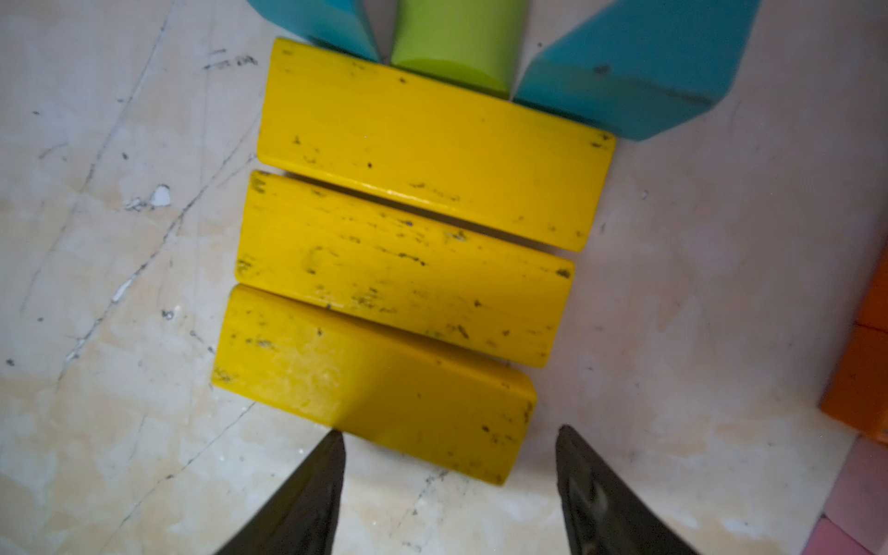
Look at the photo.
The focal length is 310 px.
In the left-right direction, the yellow bar seen at (371, 128) is displaced from the claw by 20 mm to the left.
The remaining forward travel before the fingers are even with the yellow bar seen at (371, 128) is 25 mm.
